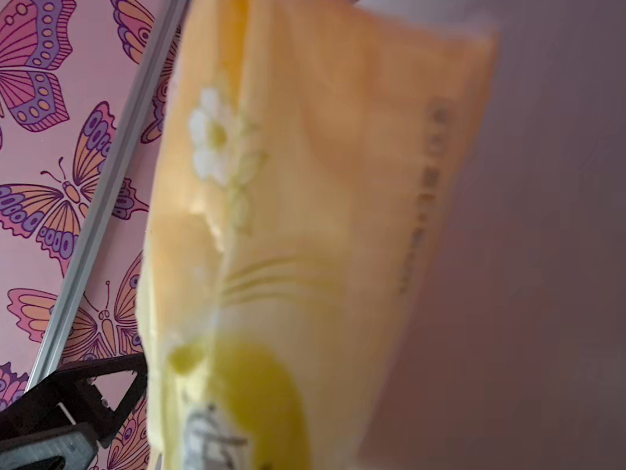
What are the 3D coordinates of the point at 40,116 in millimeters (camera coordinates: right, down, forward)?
(-384, -156, 512)

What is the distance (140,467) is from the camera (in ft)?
2.148

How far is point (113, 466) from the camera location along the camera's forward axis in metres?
0.628

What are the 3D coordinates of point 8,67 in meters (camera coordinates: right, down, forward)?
(-0.409, -0.210, 0.485)

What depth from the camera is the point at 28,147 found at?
20.02 inches

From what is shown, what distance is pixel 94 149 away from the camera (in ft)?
1.822

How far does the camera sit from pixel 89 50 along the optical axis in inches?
21.12

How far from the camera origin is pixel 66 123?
532 mm

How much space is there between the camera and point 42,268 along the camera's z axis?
53.5cm

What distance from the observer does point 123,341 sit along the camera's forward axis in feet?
2.031

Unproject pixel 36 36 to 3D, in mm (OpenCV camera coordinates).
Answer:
(-376, -252, 500)

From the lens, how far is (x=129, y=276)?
612 millimetres
